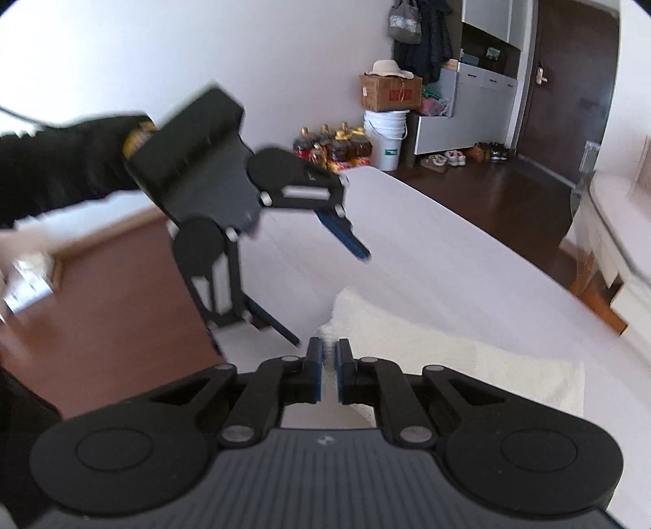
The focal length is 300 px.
What's the difference between how far point <107, 275> is and how far point <452, 242> is from the camera? Report lengths in cm. Number only.
85.1
Along the optical axis, what's the offset from point <447, 290> to point <457, 153>? Report lengths in cm. Number only.
191.2
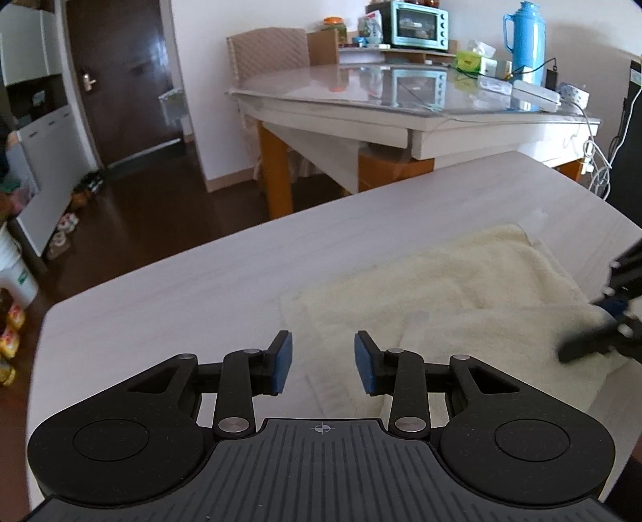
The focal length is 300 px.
What's the difference between how far point <119, 201> is and how far point <291, 322> is from the camera? Report lengths in cm. Number only.
164.1
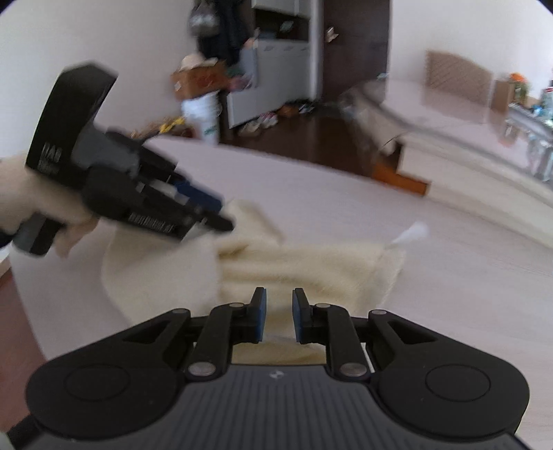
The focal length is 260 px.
What's the difference between how far point <248, 112> is and how far point <185, 128> is from the camera? Report lengths in cm. Number only.
49.7
